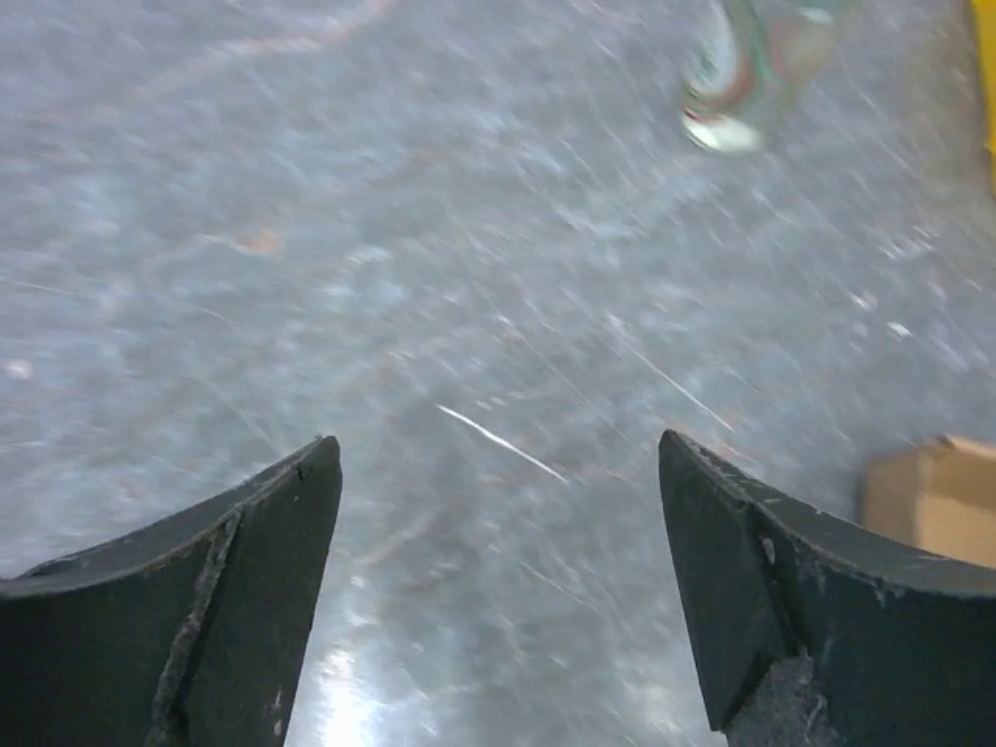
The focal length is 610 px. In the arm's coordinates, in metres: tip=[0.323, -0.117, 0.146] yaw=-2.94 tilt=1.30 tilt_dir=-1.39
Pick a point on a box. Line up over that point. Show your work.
Box: at (914, 497)
Where the gripper would land: (479, 547)
Gap right in the picture ≈ 0.184 m
Gap up in the picture ≈ 0.016 m
Picture right, in the arm's axes = (cos(yaw), sin(yaw)) = (cos(-2.94), sin(-2.94)) = (-0.980, -0.200)
Picture up, in the arm's axes = (-sin(yaw), cos(yaw)) = (0.200, -0.980)
Move = gap right × picture right + gap up × picture up = 0.184 × (-0.980, -0.200) + 0.016 × (0.200, -0.980) = (-0.177, -0.052) m
Goal = tip + move = (0.323, -0.117) + (-0.177, -0.052) = (0.146, -0.169) m
Length of the move = √((-0.177)² + (-0.052)²) = 0.184 m
Lined up before moving (within 0.02 m)? 0.184 ≥ 0.02, so no
